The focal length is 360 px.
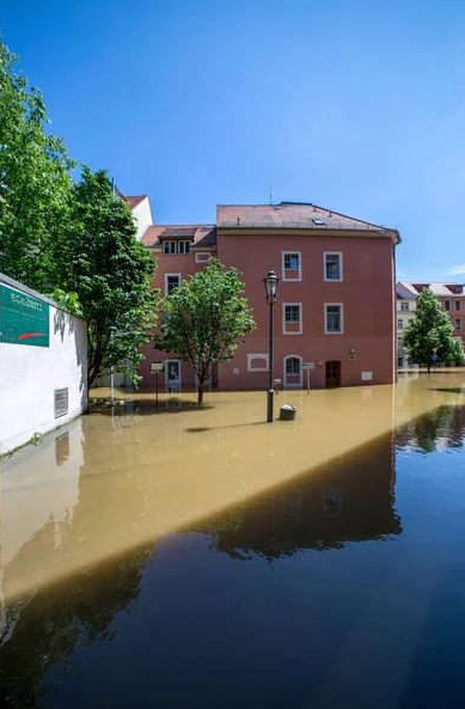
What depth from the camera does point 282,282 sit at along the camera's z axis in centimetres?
2420

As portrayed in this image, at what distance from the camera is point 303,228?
24.0 metres

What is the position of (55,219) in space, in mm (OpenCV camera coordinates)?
(-6345, -4849, 12810)

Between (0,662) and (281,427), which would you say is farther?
(281,427)

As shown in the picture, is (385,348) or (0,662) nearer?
(0,662)

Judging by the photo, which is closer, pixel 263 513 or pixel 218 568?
pixel 218 568

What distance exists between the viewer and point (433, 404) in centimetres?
1552

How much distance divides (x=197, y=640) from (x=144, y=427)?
8434 mm

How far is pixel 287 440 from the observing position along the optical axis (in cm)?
861

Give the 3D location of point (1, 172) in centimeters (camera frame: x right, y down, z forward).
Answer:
(-790, -622, 1222)

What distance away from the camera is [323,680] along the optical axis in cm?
220

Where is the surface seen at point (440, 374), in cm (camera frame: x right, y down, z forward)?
(2167, 211, 3729)

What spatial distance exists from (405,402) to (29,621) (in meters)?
16.6

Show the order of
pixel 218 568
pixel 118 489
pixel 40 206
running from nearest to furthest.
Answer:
pixel 218 568 → pixel 118 489 → pixel 40 206

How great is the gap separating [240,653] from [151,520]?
2.27m

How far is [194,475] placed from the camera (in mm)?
6101

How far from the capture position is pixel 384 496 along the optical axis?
5.11m

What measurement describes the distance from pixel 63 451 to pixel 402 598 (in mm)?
6973

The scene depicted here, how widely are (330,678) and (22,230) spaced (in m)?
14.2

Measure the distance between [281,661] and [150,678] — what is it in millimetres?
834

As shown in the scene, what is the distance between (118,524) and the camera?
432cm

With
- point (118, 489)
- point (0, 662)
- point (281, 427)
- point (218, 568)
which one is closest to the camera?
point (0, 662)

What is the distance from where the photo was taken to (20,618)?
273cm
